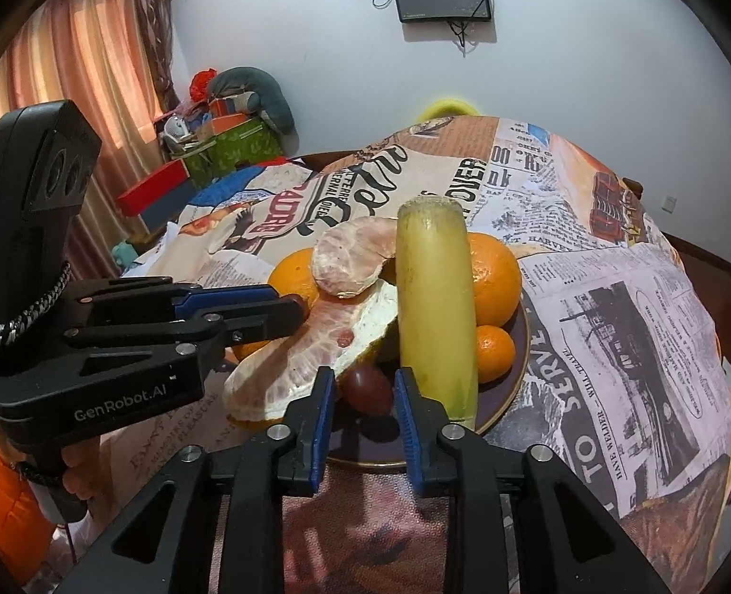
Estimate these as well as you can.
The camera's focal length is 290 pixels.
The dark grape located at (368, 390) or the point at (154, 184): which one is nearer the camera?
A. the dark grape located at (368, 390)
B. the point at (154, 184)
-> A.
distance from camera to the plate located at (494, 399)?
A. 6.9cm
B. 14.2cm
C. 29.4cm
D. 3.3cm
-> B.
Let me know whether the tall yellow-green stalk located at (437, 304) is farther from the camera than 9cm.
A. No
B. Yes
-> B.
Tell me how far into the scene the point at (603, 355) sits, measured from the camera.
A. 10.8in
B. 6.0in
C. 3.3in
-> B.
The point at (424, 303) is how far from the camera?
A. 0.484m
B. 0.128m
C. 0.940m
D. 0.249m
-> B.
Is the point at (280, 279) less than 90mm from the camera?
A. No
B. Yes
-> A.
